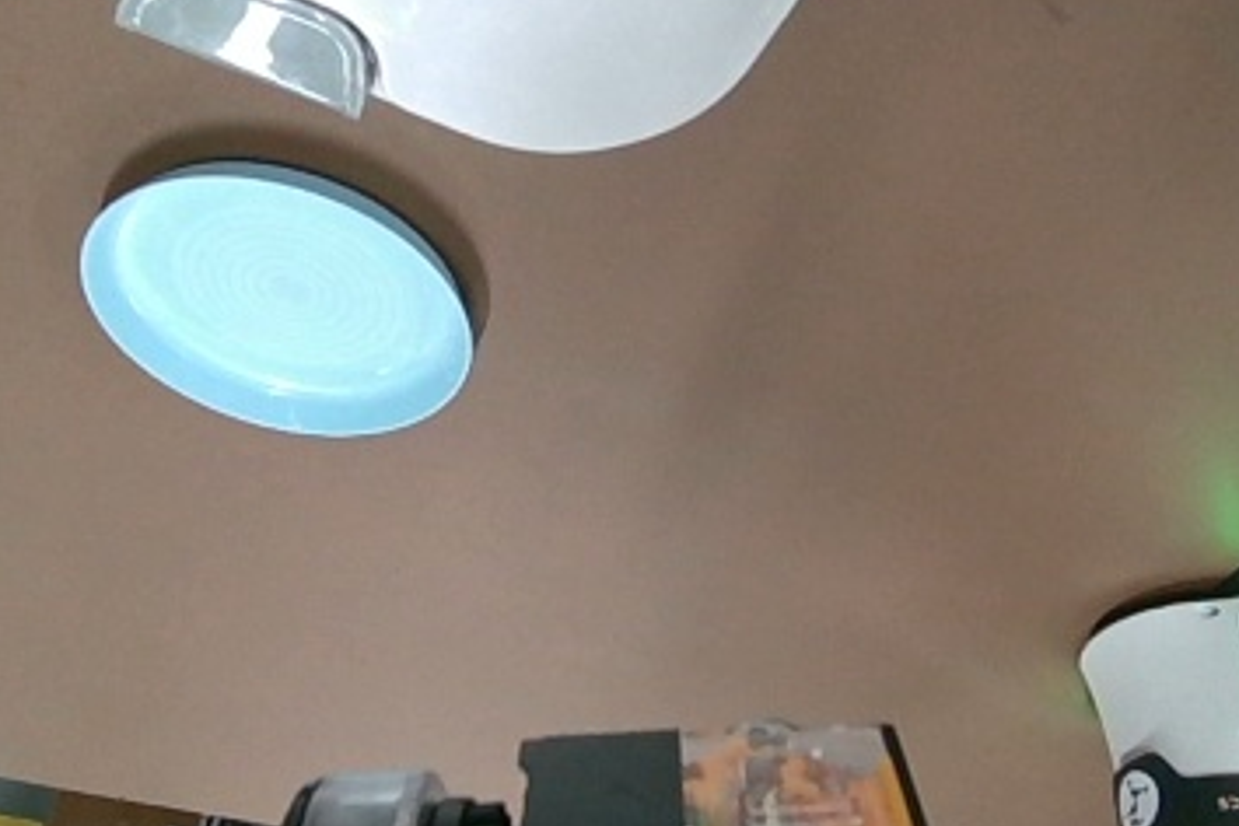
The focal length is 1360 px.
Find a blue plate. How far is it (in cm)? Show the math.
Location: (264, 292)
Edges: (86, 250), (470, 345)
Span in pixels = √((470 − 86)² + (345 − 250)²) = 396 px
Actual span ≈ 18.4 cm
Depth = focal length × actual span / span in pixels = 1360 × 18.4 / 396 = 63.2 cm
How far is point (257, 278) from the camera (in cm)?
65.2
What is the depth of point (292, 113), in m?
0.573
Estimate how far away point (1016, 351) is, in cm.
66.6
